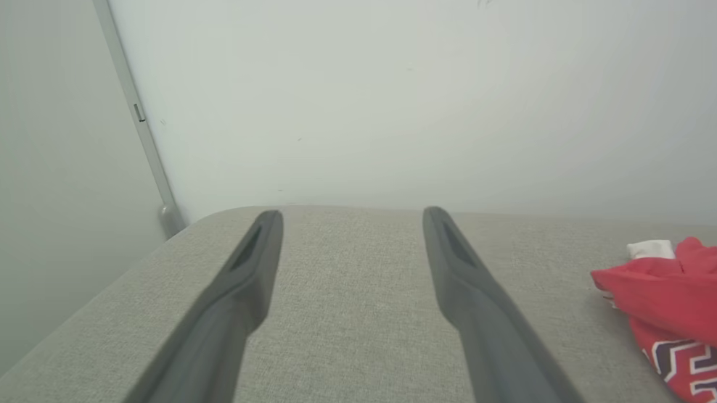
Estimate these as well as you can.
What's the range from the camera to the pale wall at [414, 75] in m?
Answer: Roughly 0.561 m
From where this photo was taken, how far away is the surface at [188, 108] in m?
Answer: Roughly 0.702 m
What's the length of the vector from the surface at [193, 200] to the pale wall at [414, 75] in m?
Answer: Roughly 0.562 m
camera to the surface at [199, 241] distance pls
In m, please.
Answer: Roughly 0.449 m
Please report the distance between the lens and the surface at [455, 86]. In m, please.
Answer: Roughly 0.553 m
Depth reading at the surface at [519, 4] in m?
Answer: Roughly 0.484 m
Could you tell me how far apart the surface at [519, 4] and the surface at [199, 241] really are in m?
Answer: Roughly 0.538 m
